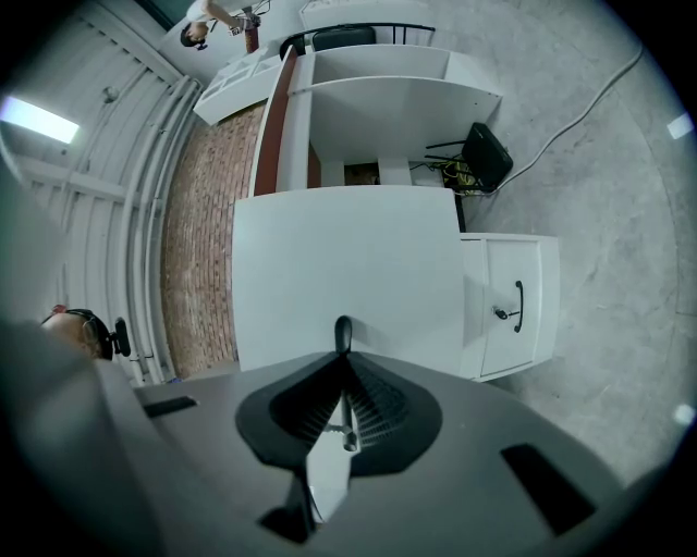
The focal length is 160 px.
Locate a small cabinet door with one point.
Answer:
[512,300]

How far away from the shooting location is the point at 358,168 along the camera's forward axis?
834mm

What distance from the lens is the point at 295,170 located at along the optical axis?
342 millimetres

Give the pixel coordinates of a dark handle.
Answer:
(342, 331)

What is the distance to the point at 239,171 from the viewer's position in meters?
0.97

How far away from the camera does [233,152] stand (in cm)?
98.1

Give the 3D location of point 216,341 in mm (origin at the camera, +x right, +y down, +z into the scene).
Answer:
(-995, 503, 992)

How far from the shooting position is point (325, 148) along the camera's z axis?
63.7 centimetres

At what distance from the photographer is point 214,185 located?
3.289 feet

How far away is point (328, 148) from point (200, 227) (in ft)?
3.80

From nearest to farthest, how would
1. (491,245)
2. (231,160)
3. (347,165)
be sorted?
(491,245) < (347,165) < (231,160)

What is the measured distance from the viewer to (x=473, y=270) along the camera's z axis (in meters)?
0.28

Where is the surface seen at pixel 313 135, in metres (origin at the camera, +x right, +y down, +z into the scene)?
(-0.144, -0.579, 0.550)

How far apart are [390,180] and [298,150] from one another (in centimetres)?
50.9

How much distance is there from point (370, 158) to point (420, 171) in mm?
279

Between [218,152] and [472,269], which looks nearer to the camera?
[472,269]

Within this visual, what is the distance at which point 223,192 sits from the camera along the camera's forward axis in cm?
98.5

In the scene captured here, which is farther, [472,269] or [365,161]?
[365,161]

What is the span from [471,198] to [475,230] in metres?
0.16
